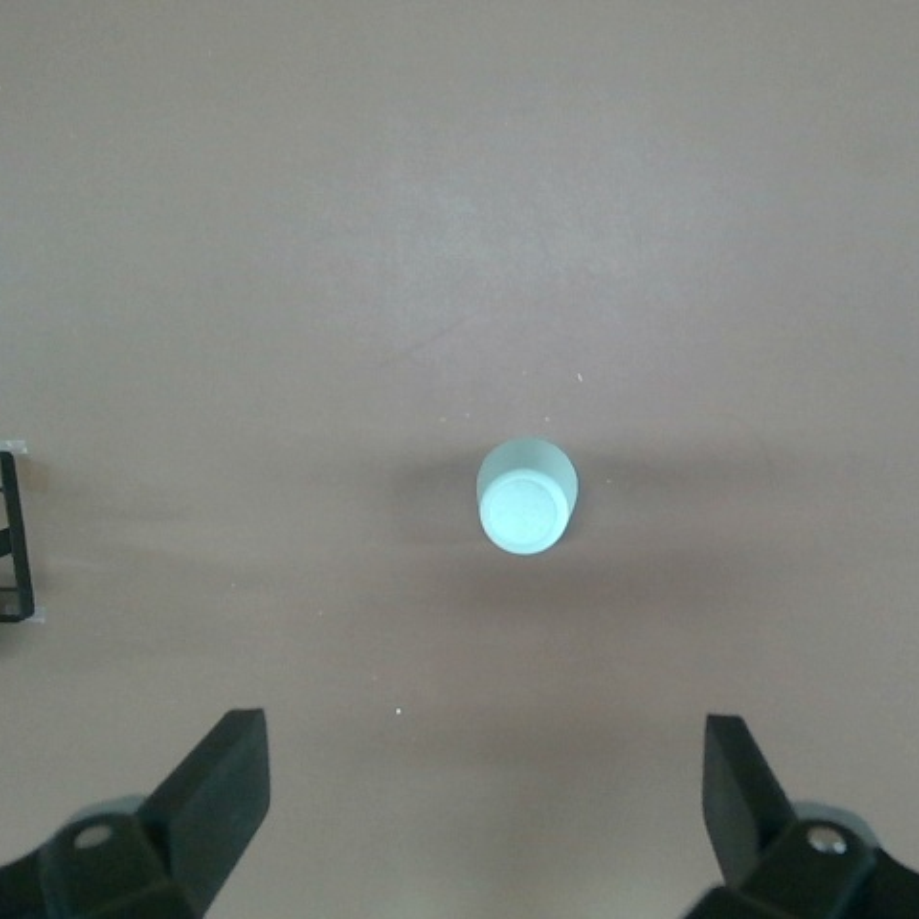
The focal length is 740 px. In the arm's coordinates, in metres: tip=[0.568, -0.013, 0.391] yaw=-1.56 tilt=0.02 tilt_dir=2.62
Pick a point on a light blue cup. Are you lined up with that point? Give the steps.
Light blue cup: pixel (527, 477)
Where the gripper would land: (527, 490)
Offset right in the image ≈ 0.000 m
Offset up in the image ≈ 0.008 m
Image right, in the arm's axes = (cos(yaw), sin(yaw)) = (cos(-1.56), sin(-1.56)) = (0.011, -1.000)
Image up, in the arm's axes = (-sin(yaw), cos(yaw)) = (1.000, 0.011)
Move = offset right × image right + offset up × image up = 0.000 × (0.011, -1.000) + 0.008 × (1.000, 0.011) = (0.008, 0.000) m
New position = tip + move = (0.568, -0.013) + (0.008, 0.000) = (0.576, -0.013) m
Distance to move = √(0.008² + 0.000²) = 0.008 m
Lined up (within 0.02 m)? 0.008 < 0.02, so yes
